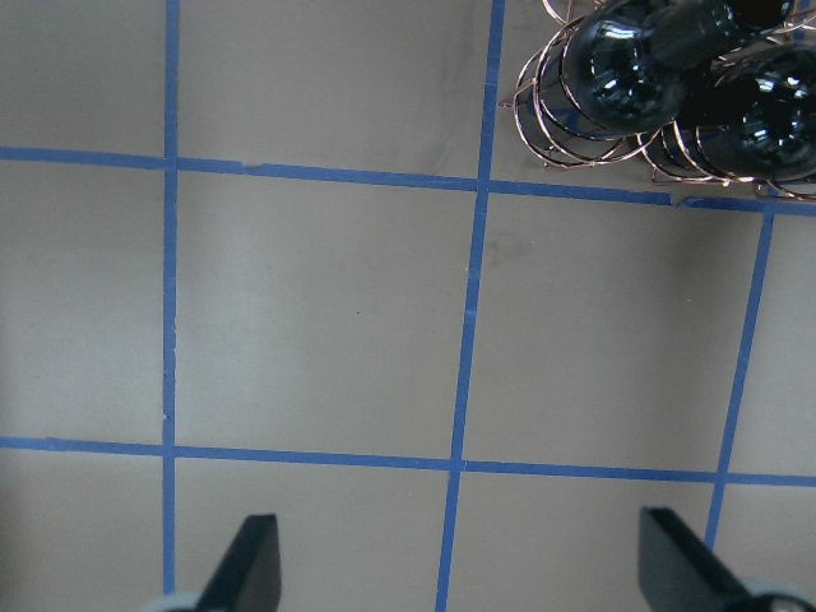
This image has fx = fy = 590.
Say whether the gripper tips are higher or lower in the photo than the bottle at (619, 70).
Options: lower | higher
lower
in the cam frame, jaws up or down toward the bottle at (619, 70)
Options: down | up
up
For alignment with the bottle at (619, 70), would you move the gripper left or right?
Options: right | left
right
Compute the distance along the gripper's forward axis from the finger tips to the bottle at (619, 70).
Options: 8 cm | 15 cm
15 cm
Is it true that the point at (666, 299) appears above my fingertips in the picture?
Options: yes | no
yes
